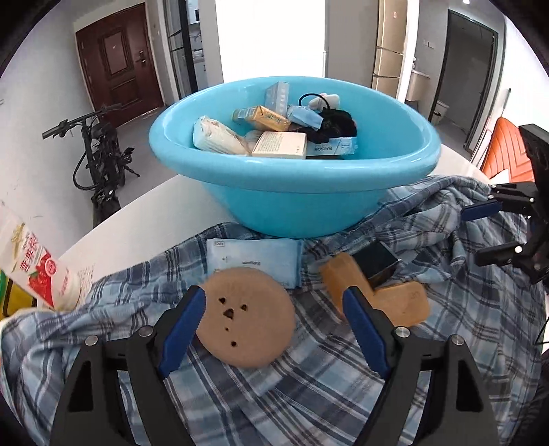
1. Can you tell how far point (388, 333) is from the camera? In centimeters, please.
7.0
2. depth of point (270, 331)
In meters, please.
0.146
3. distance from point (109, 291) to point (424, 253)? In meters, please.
0.349
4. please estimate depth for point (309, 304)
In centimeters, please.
17.8
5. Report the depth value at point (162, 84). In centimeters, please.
247.8
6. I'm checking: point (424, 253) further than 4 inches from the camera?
Yes.
